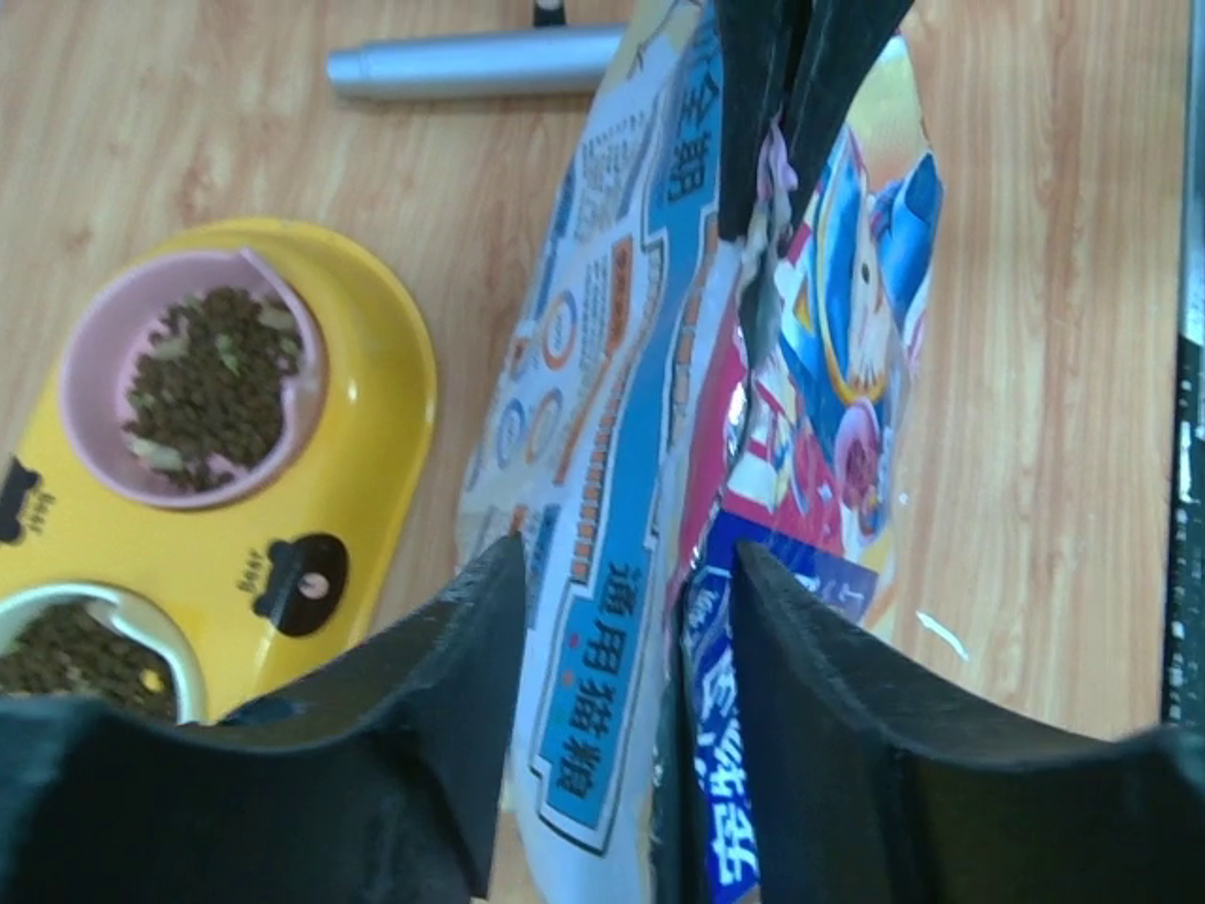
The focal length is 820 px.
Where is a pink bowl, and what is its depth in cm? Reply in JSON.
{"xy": [108, 343], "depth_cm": 40.9}
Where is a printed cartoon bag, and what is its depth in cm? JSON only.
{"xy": [612, 432], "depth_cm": 19.0}
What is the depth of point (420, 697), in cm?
7.8
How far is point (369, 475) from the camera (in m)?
0.410
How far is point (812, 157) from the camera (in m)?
0.142
